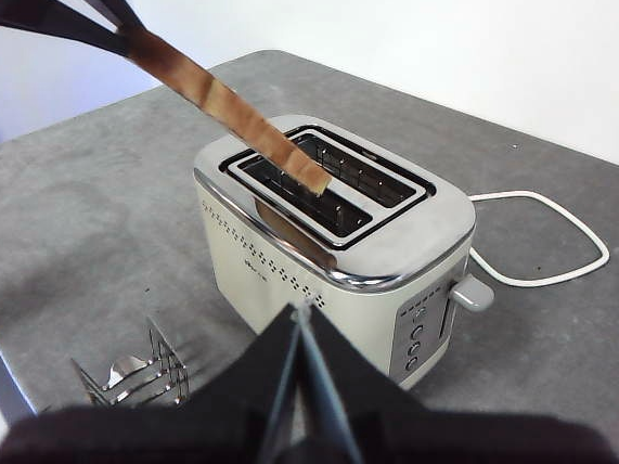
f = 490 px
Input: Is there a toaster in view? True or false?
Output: true
